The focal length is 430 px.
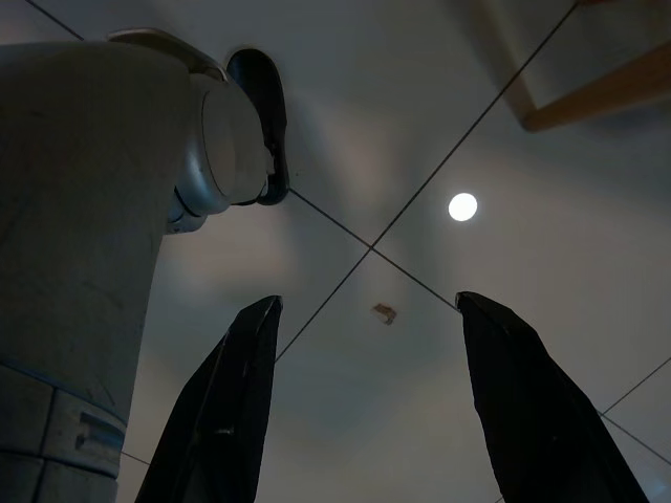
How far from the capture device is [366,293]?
67.8cm

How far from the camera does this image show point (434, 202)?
63.5 centimetres

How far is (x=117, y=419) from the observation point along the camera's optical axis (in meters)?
0.107

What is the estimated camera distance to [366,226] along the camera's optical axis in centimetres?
63.7

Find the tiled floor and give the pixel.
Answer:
(420, 127)

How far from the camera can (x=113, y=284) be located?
0.371 ft

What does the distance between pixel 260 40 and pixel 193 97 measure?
39.9 centimetres

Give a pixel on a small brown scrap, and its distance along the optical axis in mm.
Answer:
[385,310], 693 mm

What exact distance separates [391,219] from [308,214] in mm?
124

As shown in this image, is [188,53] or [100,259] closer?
[100,259]

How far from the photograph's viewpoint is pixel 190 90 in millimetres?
207

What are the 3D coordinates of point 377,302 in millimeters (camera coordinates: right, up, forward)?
(67, -94, 685)

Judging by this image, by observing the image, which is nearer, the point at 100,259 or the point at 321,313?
the point at 100,259

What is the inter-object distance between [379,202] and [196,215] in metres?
0.417

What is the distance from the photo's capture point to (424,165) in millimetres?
616

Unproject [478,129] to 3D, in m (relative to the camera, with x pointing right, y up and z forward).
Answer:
(0.202, 0.162, 0.605)

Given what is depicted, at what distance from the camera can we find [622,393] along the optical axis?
78.0 cm

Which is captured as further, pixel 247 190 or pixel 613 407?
pixel 613 407

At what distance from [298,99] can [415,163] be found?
188 millimetres
